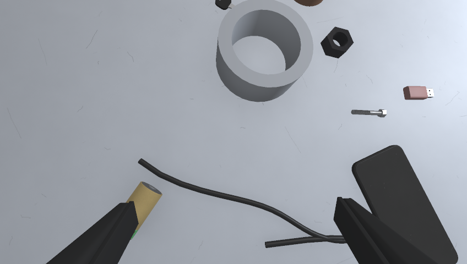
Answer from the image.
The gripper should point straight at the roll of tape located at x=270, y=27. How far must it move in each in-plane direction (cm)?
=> 4.5 to the right; 9.2 up
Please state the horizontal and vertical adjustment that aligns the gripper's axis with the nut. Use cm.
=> 14.3 to the right; 8.0 up
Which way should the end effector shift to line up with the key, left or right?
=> left
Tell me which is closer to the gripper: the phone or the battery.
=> battery
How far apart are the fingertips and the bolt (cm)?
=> 26.1
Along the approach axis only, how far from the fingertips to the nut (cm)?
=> 24.0
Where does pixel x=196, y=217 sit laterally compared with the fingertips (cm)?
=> 4.1 to the left
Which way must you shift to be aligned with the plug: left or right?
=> right
